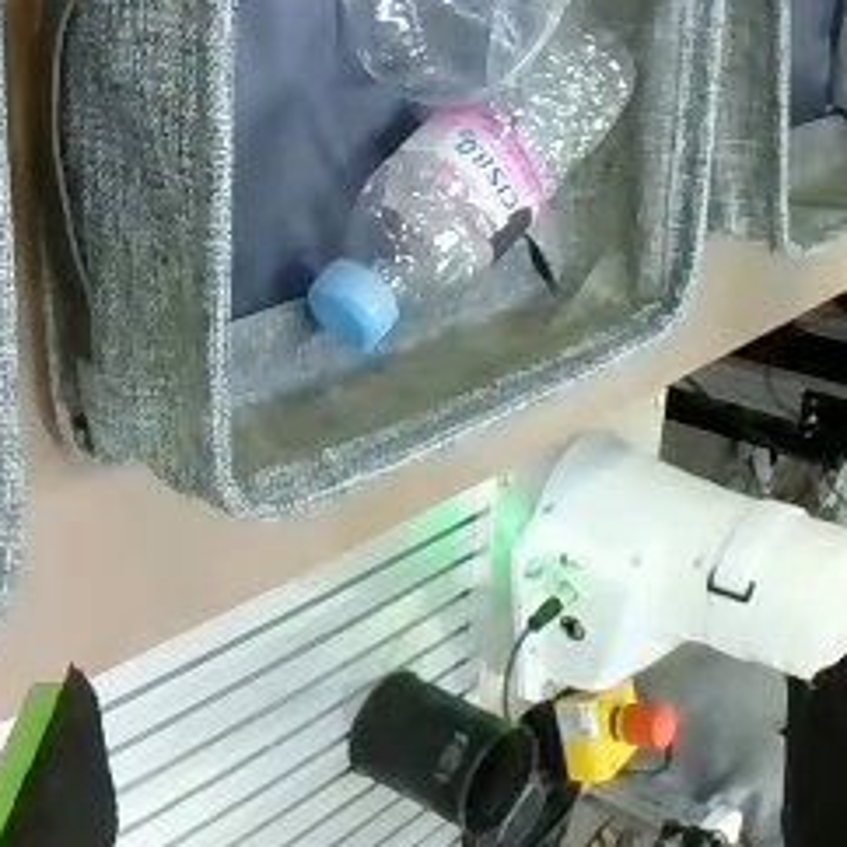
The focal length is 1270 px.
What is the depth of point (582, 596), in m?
0.90
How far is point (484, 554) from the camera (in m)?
0.89
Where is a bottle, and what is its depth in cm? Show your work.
Location: (460, 194)
Edge pixels: (418, 131), (519, 232)
Size in pixels = sqrt((519 - 418)**2 + (232 - 131)**2) = 143 px
Actual size ~ 5.3 cm
Distance = focal length * actual size / size in pixels = 1270 * 5.3 / 143 = 47.1 cm
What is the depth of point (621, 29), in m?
0.53
